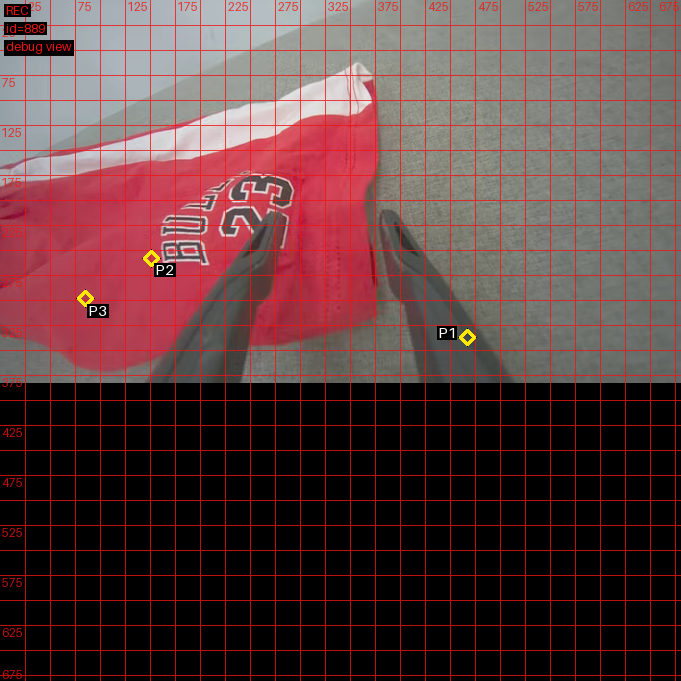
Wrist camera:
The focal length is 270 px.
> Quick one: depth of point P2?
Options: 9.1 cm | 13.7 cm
13.7 cm
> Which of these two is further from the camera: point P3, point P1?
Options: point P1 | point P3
point P3
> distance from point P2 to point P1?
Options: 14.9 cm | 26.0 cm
14.9 cm
